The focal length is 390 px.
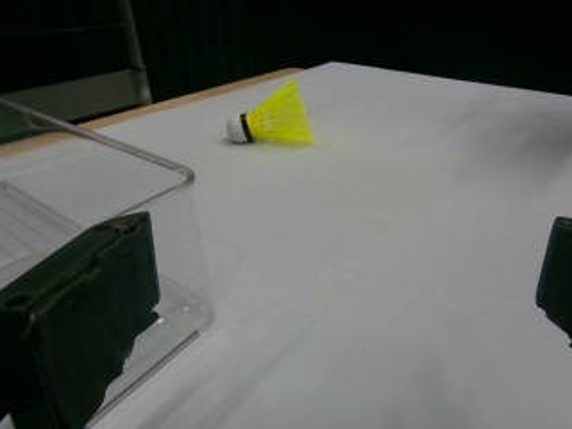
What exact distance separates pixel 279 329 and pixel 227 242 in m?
0.081

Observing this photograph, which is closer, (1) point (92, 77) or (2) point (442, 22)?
(2) point (442, 22)

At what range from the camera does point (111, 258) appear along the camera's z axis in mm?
75

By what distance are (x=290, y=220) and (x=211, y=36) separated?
1.022 metres

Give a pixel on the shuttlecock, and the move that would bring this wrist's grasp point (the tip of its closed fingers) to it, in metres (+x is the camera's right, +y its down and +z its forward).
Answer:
(274,117), offset (-0.028, -0.103, 0.269)

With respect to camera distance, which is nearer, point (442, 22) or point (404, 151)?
point (404, 151)

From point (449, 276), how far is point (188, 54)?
3.725ft

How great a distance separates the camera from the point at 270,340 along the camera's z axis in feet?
0.602

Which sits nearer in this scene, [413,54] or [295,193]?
[295,193]

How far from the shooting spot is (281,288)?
0.213 metres

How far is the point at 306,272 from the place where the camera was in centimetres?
22.4

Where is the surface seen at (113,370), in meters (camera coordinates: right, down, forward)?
(-0.032, 0.029, 0.073)

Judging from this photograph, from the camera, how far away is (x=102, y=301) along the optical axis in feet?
0.235

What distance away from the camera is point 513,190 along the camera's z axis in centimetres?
30.1

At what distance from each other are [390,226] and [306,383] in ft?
0.434

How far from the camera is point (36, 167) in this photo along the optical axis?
26.7 centimetres

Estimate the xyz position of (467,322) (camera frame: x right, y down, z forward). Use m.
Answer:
(0.091, 0.054, 0.189)

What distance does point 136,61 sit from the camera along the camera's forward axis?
1.166 meters
